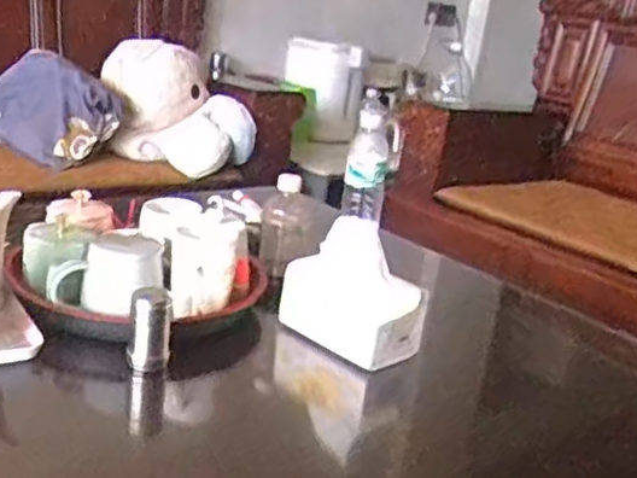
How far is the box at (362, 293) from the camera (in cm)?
88.8
